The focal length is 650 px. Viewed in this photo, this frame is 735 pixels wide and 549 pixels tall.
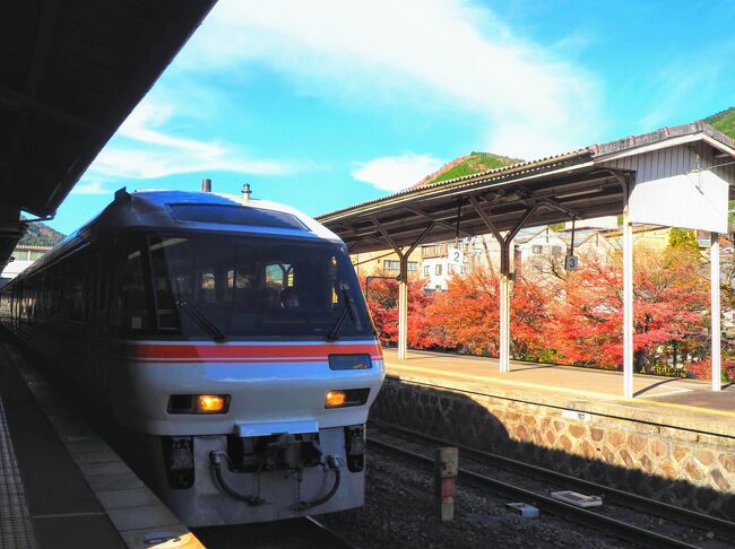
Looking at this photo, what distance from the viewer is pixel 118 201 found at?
6145 mm

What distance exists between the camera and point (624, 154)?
32.9 ft

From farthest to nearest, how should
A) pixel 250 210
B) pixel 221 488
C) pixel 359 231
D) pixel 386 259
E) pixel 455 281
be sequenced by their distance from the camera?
pixel 386 259
pixel 455 281
pixel 359 231
pixel 250 210
pixel 221 488

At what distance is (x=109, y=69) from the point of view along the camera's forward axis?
290 inches

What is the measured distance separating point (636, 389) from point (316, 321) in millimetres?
8080

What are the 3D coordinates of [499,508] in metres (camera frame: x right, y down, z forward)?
(1.52, 2.71, 7.54)

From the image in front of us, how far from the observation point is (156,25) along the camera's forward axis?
19.7 feet

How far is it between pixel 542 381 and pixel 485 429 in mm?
2068

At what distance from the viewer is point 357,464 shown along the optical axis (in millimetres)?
5559

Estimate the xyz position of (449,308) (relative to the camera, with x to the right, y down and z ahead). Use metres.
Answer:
(2.86, 1.20, 22.83)

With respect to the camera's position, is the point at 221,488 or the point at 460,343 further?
the point at 460,343

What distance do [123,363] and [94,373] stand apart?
50.7 inches

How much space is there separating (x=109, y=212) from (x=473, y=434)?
762 centimetres

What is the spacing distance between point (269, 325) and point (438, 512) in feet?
9.97

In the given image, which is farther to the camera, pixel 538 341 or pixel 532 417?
pixel 538 341

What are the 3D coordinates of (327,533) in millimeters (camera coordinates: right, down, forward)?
(-350, 2260, 5695)

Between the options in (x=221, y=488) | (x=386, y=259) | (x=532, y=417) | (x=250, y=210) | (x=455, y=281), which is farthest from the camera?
(x=386, y=259)

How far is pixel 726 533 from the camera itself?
6.88 m

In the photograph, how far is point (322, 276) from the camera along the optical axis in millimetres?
5891

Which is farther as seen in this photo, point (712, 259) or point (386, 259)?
point (386, 259)

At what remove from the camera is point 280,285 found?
5.62 metres

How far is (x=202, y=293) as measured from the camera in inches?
207

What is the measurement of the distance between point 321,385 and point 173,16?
324 centimetres
